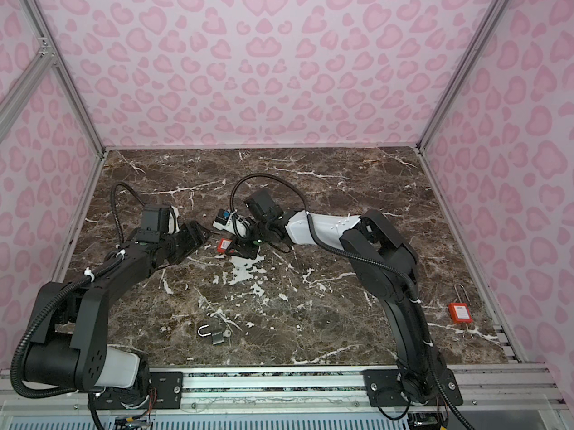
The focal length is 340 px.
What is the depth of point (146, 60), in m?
1.007
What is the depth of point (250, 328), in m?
0.835
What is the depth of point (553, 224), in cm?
76.5
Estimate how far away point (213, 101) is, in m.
1.119
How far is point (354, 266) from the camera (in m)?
0.585
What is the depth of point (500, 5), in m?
0.857
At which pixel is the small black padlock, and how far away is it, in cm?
(217, 338), 81.1 cm
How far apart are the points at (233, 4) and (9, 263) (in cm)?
86.2
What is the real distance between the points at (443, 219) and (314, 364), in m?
0.591
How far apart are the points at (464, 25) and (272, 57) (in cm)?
53.2
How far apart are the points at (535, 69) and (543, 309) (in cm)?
56.1
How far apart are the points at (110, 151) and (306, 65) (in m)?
0.747
